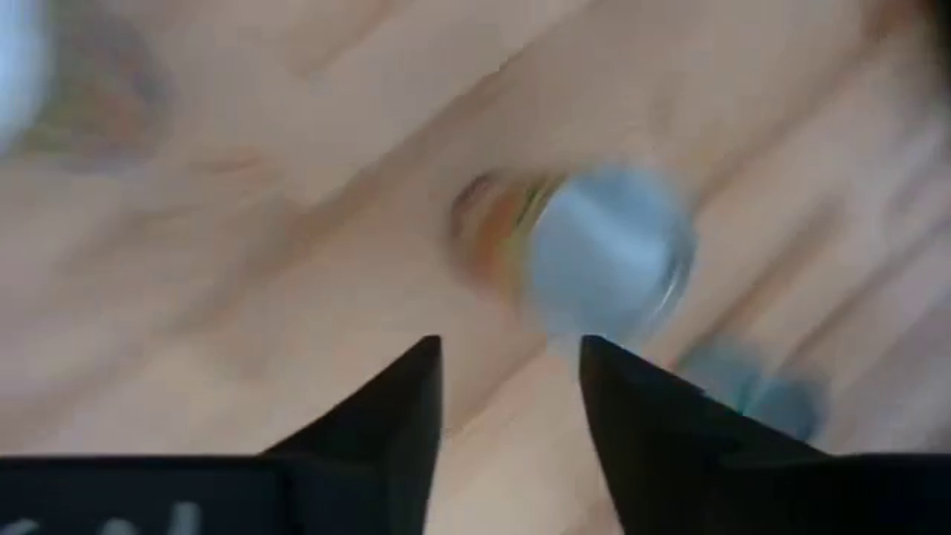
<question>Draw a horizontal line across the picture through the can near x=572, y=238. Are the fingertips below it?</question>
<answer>yes</answer>
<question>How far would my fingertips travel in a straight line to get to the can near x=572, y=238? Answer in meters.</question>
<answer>approximately 0.171 m</answer>
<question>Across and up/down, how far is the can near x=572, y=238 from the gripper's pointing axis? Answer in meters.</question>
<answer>right 0.044 m, down 0.022 m</answer>
